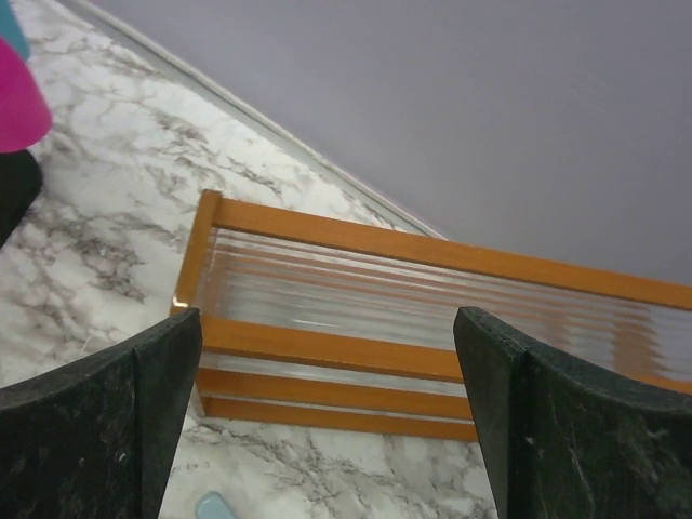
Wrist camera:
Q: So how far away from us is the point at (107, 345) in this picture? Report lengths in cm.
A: Approximately 49.9 cm.
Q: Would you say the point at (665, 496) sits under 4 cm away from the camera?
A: No.
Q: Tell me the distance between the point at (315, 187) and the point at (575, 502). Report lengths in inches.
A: Approximately 25.0 in.
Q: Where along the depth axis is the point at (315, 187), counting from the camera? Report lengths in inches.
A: Approximately 26.9 in.
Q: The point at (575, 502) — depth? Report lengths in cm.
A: Approximately 7.7 cm.
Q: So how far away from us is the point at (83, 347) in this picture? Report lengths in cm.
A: Approximately 49.1 cm.
